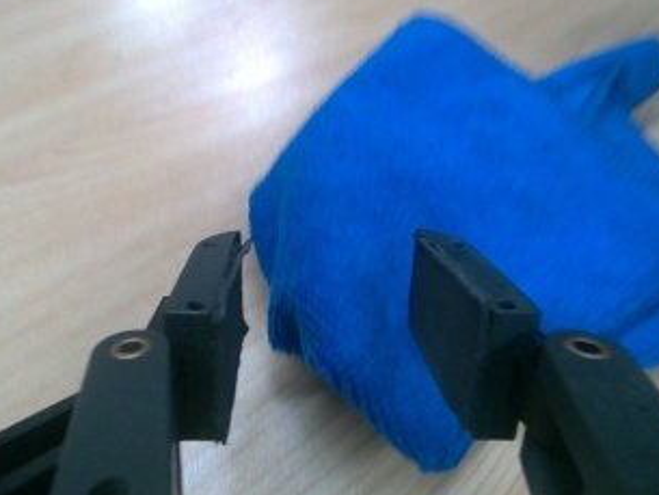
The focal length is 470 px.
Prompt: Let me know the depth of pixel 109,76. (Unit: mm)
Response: Roughly 222 mm.

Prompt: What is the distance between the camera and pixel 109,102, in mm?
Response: Around 211 mm.

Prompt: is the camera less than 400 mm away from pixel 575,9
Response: Yes

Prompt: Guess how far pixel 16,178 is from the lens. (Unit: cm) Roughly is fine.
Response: I'd estimate 18 cm.

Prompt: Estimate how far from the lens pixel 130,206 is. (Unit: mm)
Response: Somewhere near 176 mm.

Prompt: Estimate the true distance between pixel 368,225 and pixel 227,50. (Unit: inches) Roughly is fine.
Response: Approximately 6 in.

